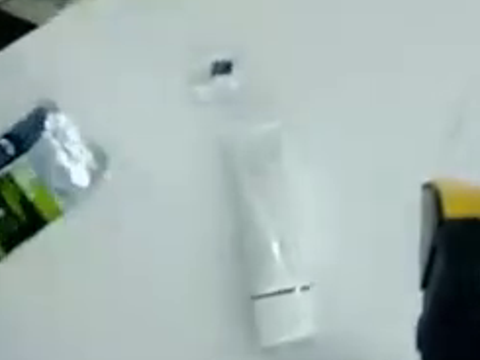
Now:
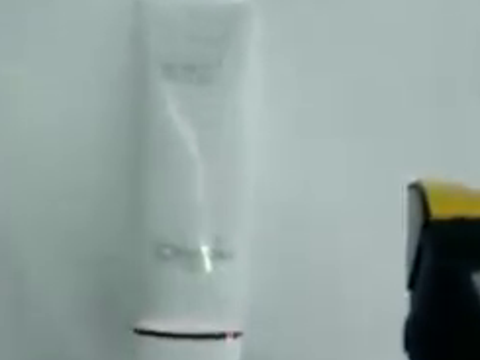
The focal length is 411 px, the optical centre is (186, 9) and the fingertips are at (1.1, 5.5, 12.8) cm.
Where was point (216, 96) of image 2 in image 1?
[275, 180]
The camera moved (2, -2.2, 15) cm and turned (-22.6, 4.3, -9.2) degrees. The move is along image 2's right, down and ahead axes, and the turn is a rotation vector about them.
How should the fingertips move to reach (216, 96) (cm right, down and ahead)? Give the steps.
Match in image 1: (275, 180)
Lens distortion: too large to triangulate
Depth: about 18.4 cm
Right of the camera = (x - centre x) * depth / focal length = (216 - 186) * 18.4 / 411 = 1.3 cm
Down from the camera = (y - centre y) * depth / focal length = (96 - 9) * 18.4 / 411 = 3.9 cm
Offset = (right, down, depth) - fingertips = (1.3, 3.9, 18.4) - (1.1, 5.5, 12.8) = (0.2, -1.6, 5.6) cm
Would closing now pinch that exact spot? no
